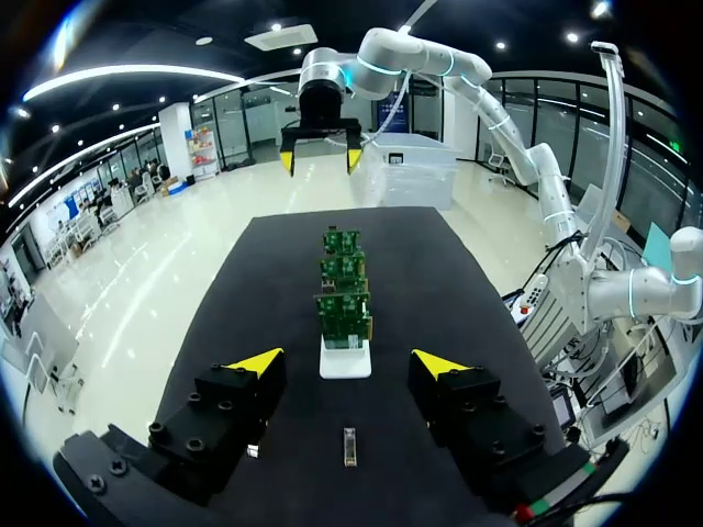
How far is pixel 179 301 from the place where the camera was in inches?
60.51

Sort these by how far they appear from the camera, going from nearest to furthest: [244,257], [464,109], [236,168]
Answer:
[244,257], [464,109], [236,168]

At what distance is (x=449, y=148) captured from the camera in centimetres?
223.5

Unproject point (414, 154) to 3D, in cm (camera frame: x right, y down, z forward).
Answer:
(64.4, -120.2, 219.2)

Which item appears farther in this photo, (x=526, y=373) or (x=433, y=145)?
(x=433, y=145)

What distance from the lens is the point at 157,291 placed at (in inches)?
64.14

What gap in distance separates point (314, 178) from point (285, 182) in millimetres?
512

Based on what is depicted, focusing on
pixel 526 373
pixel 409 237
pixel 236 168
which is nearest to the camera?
pixel 526 373

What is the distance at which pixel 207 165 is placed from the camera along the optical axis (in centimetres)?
457.3

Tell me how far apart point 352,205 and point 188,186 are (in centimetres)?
481.5

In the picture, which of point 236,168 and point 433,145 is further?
point 236,168

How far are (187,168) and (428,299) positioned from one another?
6.430 metres

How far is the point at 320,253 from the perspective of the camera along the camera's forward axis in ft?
1.981

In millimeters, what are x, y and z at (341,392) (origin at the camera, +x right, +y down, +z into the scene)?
(-19, 187, 310)

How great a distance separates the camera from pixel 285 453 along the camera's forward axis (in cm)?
22.6

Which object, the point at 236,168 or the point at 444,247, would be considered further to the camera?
the point at 236,168

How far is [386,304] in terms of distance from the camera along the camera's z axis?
17.81 inches

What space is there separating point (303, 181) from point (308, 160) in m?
1.595

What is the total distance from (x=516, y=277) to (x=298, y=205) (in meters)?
2.550

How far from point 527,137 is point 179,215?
259.60 inches

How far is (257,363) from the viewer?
0.088 metres

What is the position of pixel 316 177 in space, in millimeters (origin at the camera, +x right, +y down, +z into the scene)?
(-639, -1551, 3743)

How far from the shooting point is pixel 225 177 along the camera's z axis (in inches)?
179.67
